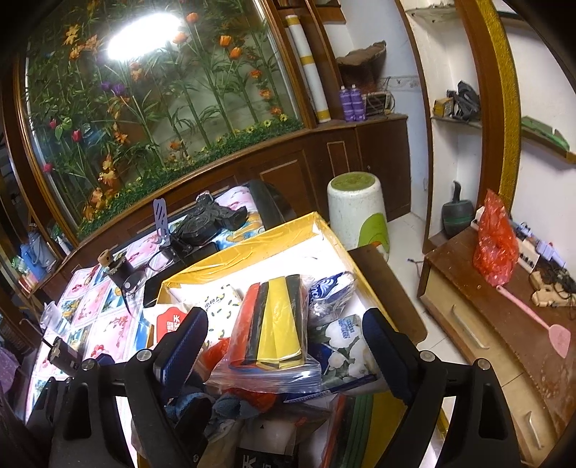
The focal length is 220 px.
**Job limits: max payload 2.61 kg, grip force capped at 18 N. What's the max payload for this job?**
2.61 kg

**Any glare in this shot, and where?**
Yes, a bright one on the floral panel

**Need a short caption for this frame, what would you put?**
Black gripper fingers over a yellow box of packaged items in a room with a large floral wall panel.

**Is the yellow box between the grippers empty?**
No, it's full of packets and other items.

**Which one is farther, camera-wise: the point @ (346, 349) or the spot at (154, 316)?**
the spot at (154, 316)

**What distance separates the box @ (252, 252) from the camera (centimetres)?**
28.1 centimeters

